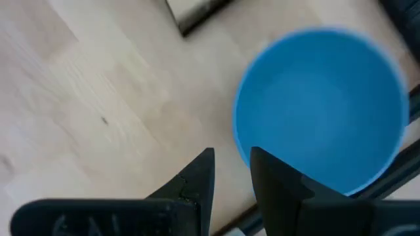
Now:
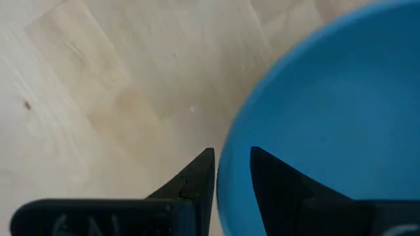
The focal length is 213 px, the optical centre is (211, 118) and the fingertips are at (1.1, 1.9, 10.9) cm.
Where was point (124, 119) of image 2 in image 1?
[166, 122]
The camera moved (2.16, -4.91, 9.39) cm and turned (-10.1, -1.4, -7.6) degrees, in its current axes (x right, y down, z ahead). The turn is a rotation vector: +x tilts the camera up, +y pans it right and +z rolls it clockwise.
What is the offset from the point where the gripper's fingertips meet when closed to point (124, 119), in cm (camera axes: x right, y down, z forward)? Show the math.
In image 1: (166, 122)
Lens distortion: small
With the camera's turn undone = (166, 122) rotated by (10.1, 1.4, 7.6) degrees = (173, 79)
Parallax in x = 173 - 124 = 49 px
Pixels from centre = 173 - 211 = -38 px
Depth = (focal length · move right - pixels from centre · move ahead) / parallax = (213 · 2.16 - (-38) · 9.39) / 49 = (460.08 - (-356.82)) / 49 = 816.9 / 49 = 16.7 cm
Right of the camera = (x - centre x) · depth / focal length = (124 - 211) · 16.7 / 213 = -6.8 cm
Down from the camera = (y - centre y) · depth / focal length = (119 - 118) · 16.7 / 213 = 0.1 cm
Offset = (right, down, depth) - fingertips = (-6.8, 0.1, 16.7) - (1.1, 1.9, 10.9) = (-7.9, -1.8, 5.8) cm
Would closing now pinch that exact spot? no
